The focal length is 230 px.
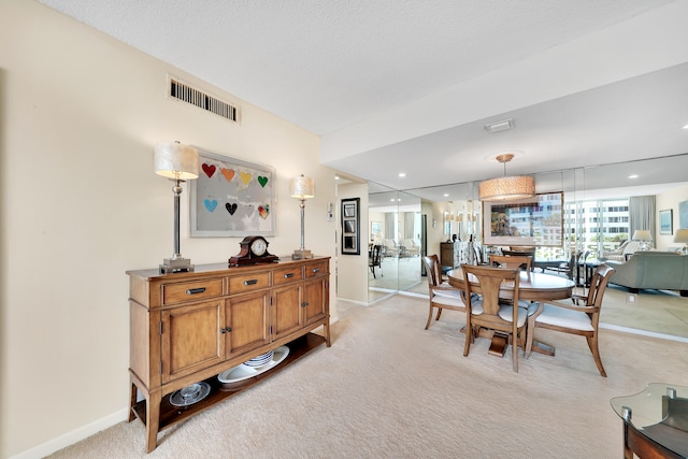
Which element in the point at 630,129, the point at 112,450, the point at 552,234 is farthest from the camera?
the point at 552,234

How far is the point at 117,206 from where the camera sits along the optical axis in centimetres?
169

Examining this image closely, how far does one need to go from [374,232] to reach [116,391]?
4.63 meters

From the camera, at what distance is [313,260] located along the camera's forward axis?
256 centimetres

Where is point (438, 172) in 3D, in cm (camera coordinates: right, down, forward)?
(158, -96, 392)

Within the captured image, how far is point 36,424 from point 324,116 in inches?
130

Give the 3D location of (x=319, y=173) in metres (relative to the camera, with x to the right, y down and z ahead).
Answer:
(-0.35, -0.82, 3.42)

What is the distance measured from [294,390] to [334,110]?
113 inches

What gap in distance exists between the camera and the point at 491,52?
182 centimetres

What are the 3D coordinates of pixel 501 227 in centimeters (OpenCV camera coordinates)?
(287, -4, 426)

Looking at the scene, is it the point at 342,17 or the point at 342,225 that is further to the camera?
the point at 342,225

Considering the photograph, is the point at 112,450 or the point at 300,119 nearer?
the point at 112,450

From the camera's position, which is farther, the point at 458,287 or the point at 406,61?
the point at 458,287

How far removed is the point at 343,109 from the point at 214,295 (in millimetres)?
2294

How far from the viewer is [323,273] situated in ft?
8.96

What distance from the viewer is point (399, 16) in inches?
60.6

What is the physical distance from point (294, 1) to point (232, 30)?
521 mm

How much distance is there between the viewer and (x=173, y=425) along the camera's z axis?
1.53 meters

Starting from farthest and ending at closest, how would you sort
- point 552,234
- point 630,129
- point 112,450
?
point 552,234 → point 630,129 → point 112,450

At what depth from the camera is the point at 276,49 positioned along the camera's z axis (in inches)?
71.8

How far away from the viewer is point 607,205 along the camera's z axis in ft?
11.8

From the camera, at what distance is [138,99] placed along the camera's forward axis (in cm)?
180

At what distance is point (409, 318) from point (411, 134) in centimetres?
271
